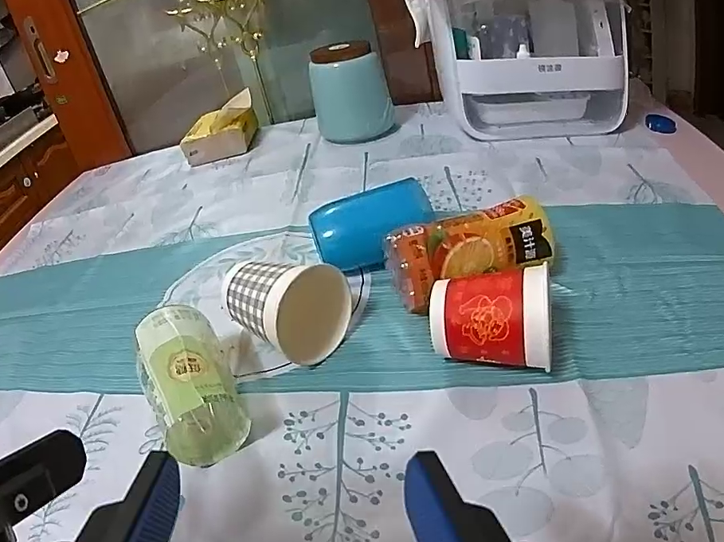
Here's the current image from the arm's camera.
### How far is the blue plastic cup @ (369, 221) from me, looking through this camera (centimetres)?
~39.2 cm.

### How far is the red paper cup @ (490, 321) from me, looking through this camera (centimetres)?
~27.9 cm.

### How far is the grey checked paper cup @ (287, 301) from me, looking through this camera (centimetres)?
~32.4 cm.

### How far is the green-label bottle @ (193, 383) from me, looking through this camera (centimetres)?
~29.3 cm.

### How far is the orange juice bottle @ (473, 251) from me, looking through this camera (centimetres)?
~33.2 cm.

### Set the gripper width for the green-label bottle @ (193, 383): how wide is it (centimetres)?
~5.8 cm.

